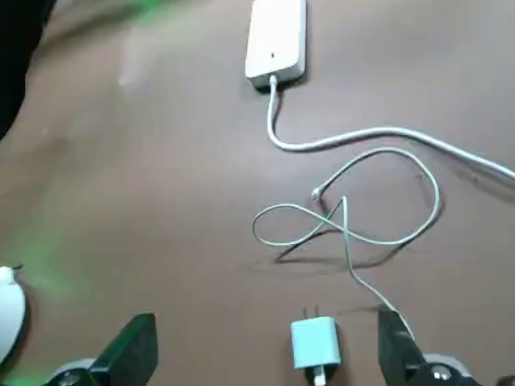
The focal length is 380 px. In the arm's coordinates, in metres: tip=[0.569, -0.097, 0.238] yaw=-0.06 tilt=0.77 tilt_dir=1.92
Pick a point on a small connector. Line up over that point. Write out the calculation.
Small connector: at (316, 193)
Going straight down, the gripper lands at: (377, 375)
Gap right in the image ≈ -0.046 m
Gap up in the image ≈ 0.198 m
Image right, in the arm's axes = (cos(yaw), sin(yaw)) = (cos(-0.06), sin(-0.06)) = (0.998, -0.060)
Image up, in the arm's axes = (-sin(yaw), cos(yaw)) = (0.060, 0.998)
Move = gap right * image right + gap up * image up = -0.046 * (0.998, -0.060) + 0.198 * (0.060, 0.998) = (-0.034, 0.200) m
Goal = tip + move = (0.569, -0.097) + (-0.034, 0.200) = (0.535, 0.103) m
Distance to move = sqrt((-0.034)^2 + 0.200^2) = 0.203 m
Lined up to begin with (within 0.02 m)? 0.203 >= 0.02, so no
